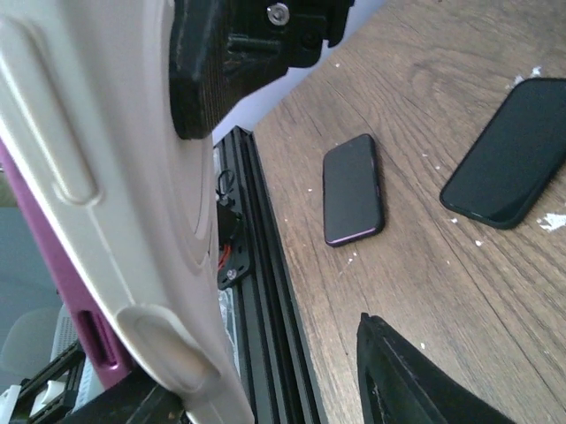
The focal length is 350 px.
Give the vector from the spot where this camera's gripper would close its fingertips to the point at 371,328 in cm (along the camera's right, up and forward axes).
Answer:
(2.2, 0.5, -0.7)

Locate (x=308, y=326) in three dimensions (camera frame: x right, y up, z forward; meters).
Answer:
(0.030, -0.128, 0.386)

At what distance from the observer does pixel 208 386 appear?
0.069m

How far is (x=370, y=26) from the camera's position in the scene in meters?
0.600

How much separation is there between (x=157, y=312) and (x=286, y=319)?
375 millimetres

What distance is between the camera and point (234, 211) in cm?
58.8

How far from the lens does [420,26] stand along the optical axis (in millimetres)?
506

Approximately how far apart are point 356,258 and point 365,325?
0.993 feet

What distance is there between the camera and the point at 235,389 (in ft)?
0.243

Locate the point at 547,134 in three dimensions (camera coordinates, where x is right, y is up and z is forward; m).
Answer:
(0.231, 0.067, 0.296)

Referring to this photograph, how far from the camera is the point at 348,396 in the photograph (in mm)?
317

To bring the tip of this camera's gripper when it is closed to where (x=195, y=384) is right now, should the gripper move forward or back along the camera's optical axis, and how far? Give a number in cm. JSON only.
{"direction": "back", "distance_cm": 2.8}

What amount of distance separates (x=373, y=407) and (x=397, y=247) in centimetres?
28.5

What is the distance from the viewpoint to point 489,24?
41.8cm

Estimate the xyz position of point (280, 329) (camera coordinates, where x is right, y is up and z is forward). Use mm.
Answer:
(-1, -141, 412)

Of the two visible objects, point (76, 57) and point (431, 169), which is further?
point (431, 169)

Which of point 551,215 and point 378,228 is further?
point 378,228

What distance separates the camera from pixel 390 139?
43.8 cm

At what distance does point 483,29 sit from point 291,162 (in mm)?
309

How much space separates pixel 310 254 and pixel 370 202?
100mm

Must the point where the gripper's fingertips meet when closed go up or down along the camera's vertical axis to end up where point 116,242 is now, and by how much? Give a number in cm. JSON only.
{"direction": "up", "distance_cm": 3.0}

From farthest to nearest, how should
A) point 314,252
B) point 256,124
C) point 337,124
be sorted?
point 256,124 > point 337,124 > point 314,252

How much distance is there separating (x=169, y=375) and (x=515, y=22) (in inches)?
19.77

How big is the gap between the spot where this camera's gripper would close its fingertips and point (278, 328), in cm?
33.8

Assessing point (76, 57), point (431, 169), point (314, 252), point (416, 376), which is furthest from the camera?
point (314, 252)

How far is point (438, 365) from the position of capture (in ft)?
0.916
